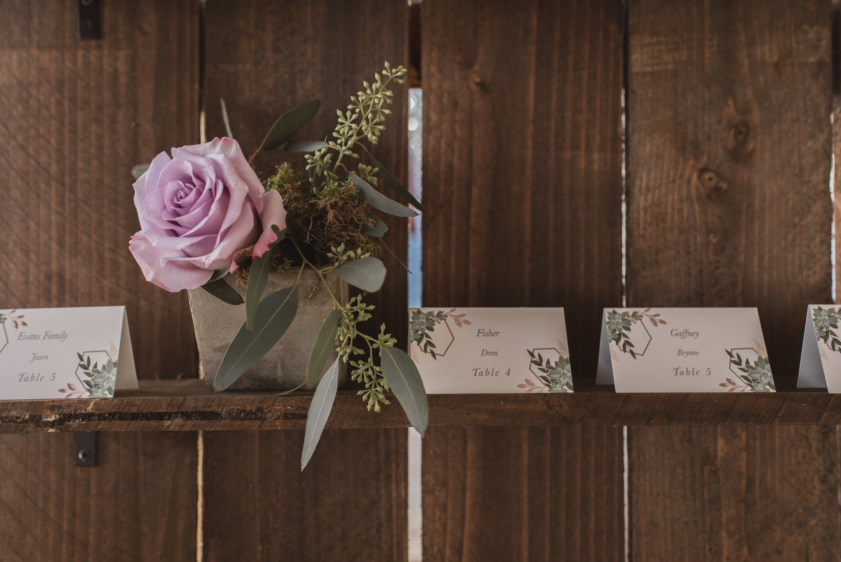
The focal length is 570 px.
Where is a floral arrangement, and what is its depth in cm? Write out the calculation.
Pixel: (281, 238)
Edge pixels: (224, 103), (419, 430)
Size in the image = √((419 - 224)² + (430 - 103)²) = 381 px
Real size ≈ 19.9 cm
Depth = focal length × real size / size in the image = 570 × 19.9 / 381 = 29.8 cm
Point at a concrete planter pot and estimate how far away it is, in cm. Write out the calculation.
Pixel: (289, 345)
Edge pixels: (198, 348), (346, 301)
Size in the image = √((346 - 198)² + (348 - 301)²) = 155 px
Real size ≈ 9.2 cm
Depth = focal length × real size / size in the image = 570 × 9.2 / 155 = 33.8 cm
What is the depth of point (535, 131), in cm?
42.7
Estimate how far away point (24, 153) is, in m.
0.423
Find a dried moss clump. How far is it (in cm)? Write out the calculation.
Pixel: (323, 213)
Edge pixels: (268, 177), (377, 250)
Size in the image = √((377 - 268)² + (250 - 177)²) = 131 px
Real size ≈ 7.4 cm
Depth = focal length × real size / size in the image = 570 × 7.4 / 131 = 32.2 cm
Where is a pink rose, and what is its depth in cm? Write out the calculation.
Pixel: (201, 215)
Edge pixels: (139, 263), (253, 171)
Size in the image = √((253 - 139)² + (263 - 171)²) = 146 px
Real size ≈ 7.4 cm
Depth = focal length × real size / size in the image = 570 × 7.4 / 146 = 28.9 cm
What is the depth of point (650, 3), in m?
0.428
